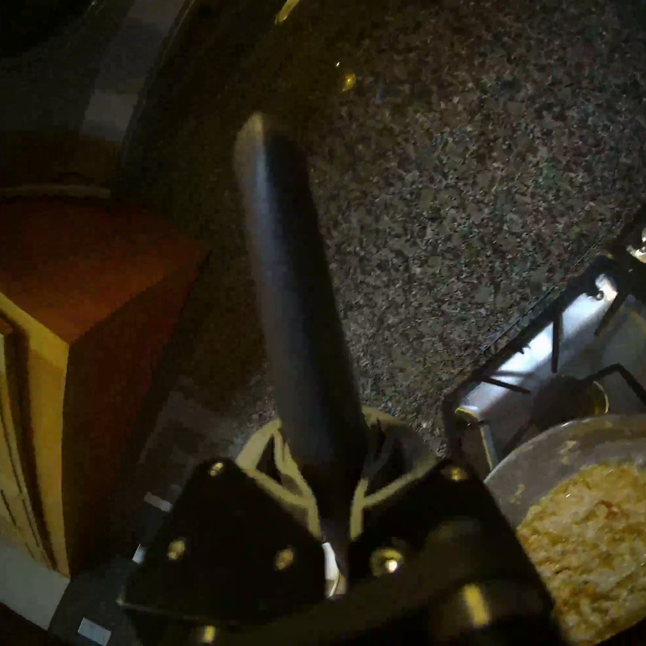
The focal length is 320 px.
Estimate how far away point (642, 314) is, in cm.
27.5
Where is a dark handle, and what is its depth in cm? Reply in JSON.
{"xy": [323, 425], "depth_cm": 8.4}
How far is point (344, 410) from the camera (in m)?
0.086
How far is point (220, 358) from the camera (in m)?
0.585
